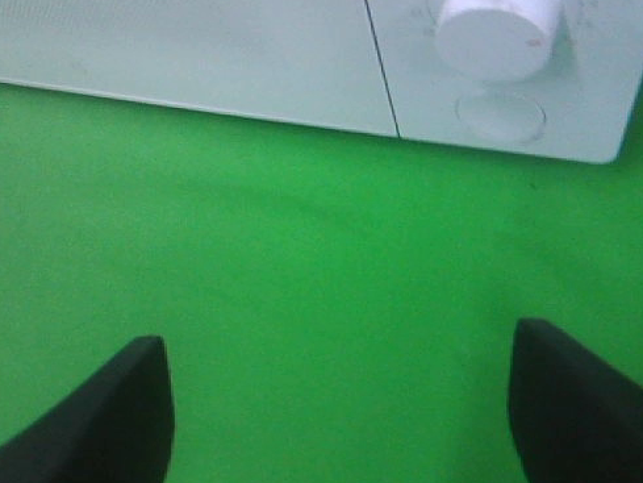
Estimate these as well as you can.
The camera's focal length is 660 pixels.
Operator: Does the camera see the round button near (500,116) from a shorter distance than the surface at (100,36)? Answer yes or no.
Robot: Yes
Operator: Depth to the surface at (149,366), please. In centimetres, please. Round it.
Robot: It's about 12 cm away.
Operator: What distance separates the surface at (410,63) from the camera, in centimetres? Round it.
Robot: The surface at (410,63) sits about 24 cm away.
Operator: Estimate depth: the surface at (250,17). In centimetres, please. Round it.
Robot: Looks like 25 cm.
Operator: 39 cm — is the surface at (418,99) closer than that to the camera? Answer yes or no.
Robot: Yes
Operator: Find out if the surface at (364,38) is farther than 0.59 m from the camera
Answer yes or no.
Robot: No
